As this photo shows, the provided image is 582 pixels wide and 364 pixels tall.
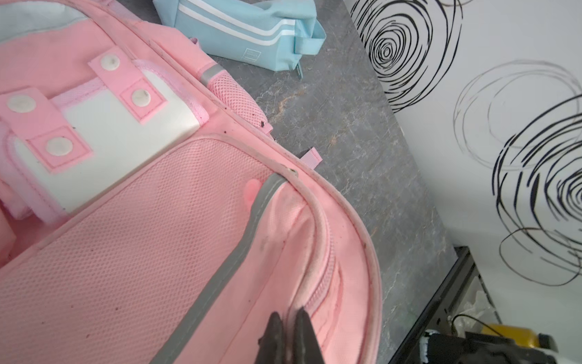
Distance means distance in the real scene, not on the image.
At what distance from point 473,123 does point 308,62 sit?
0.391 m

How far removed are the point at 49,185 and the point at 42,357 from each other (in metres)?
0.090

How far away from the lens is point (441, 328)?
1.368 feet

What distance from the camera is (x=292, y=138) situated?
1.226 feet

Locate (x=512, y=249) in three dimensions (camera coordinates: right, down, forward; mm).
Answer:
(500, 144, 519)

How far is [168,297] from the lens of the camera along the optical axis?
0.463 ft

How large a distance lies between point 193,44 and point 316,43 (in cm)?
21.6

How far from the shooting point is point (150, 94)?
7.28 inches

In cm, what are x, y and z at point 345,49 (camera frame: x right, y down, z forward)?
(12.7, -28.8, 55.0)

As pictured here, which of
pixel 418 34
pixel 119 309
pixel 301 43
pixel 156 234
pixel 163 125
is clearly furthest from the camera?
pixel 418 34

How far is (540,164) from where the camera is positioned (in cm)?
45.9

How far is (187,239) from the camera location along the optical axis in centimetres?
15.7

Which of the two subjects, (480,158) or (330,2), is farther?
(330,2)

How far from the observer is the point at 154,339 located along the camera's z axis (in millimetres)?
131

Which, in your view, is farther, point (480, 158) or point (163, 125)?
point (480, 158)

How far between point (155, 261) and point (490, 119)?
25.47 inches

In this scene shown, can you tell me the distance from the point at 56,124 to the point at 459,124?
677 millimetres

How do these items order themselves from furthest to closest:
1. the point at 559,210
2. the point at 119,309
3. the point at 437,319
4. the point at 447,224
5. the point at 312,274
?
the point at 447,224 > the point at 559,210 > the point at 437,319 > the point at 119,309 > the point at 312,274

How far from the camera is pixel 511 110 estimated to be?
1.550 ft

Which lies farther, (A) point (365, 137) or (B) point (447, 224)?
(B) point (447, 224)

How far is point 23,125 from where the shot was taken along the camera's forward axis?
14.4 cm

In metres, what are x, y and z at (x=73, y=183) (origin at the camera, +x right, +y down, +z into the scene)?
(-0.141, 0.001, 0.148)

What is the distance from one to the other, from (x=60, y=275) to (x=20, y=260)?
22 mm
